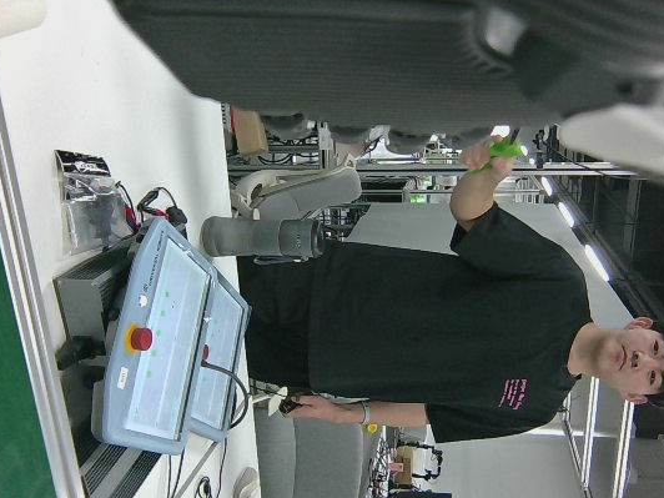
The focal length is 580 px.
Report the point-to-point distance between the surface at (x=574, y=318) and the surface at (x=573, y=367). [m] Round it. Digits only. 0.1
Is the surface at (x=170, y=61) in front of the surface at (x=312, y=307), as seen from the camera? yep
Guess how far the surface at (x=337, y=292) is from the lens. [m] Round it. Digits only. 1.3
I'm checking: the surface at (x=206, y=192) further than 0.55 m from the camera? yep
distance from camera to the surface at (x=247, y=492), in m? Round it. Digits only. 1.3
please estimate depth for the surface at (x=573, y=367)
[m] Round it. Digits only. 1.2
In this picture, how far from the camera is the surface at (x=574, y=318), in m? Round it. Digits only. 1.2
